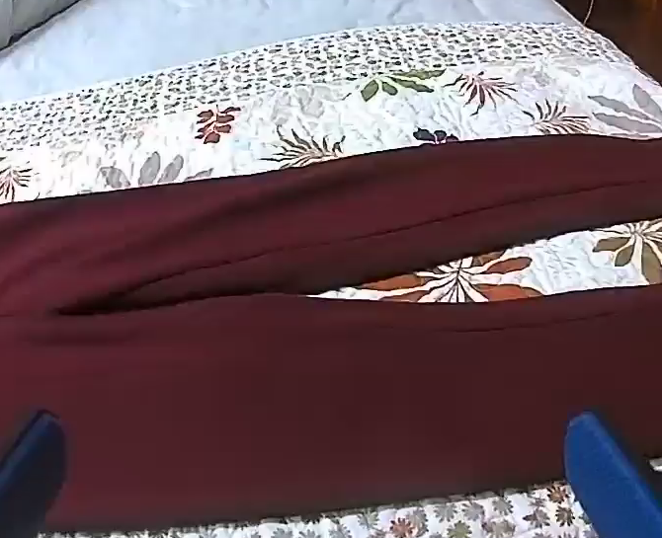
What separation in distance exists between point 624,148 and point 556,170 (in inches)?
3.98

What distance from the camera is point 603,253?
47.6cm

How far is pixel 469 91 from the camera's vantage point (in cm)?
69.3

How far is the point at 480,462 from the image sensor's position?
0.36 m

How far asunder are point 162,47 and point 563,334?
2.657 ft

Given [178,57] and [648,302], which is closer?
[648,302]

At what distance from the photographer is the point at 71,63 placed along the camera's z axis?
952mm

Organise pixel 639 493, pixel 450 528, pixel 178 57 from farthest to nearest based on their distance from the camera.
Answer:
1. pixel 178 57
2. pixel 450 528
3. pixel 639 493

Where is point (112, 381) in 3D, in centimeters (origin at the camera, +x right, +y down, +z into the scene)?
(-16.1, 8.4, 42.5)

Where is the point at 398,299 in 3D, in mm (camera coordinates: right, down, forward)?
(53, 24, 474)

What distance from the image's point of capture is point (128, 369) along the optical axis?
0.43 metres

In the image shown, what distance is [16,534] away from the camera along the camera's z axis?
0.287ft

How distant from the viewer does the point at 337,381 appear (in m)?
0.42

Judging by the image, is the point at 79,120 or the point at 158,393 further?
the point at 79,120

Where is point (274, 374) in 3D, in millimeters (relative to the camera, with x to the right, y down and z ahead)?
(-40, 75, 424)

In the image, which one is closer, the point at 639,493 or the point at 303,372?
the point at 639,493

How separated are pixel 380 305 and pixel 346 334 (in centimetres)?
3.8

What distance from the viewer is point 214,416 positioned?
0.40m

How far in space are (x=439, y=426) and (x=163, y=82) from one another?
2.173ft

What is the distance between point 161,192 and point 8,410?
0.27 metres

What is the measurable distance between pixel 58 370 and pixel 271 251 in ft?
0.66

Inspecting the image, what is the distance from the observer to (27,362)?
435mm

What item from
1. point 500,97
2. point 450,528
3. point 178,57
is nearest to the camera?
point 450,528
